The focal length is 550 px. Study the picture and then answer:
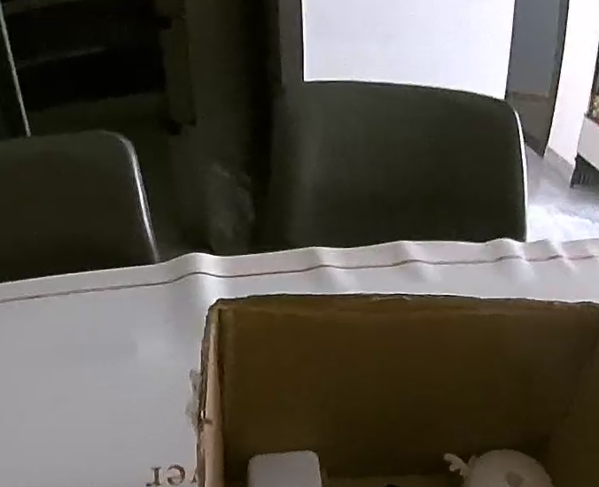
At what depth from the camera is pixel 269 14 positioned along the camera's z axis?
4.254ft

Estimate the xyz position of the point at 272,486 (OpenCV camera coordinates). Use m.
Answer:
(-0.012, 0.140, 0.295)

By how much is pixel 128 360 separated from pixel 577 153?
282.4 cm

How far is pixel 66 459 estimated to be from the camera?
1.113 feet

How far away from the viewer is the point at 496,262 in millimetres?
592

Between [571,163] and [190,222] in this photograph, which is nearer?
[190,222]

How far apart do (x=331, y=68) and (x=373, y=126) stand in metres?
0.67

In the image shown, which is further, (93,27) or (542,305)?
(93,27)

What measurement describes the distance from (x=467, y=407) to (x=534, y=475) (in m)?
0.07

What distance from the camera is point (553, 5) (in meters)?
3.05

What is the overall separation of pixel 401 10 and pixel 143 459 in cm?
128.1

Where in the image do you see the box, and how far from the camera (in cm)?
[432, 356], 28.8 cm

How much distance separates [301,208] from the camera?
29.43 inches

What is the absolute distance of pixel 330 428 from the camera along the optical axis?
0.31 meters

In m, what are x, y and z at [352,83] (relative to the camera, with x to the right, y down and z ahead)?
(0.081, -0.224, 0.742)

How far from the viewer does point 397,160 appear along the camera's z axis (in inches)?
29.54

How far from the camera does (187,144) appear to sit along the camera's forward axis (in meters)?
1.60

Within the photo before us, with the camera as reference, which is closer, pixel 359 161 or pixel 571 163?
pixel 359 161
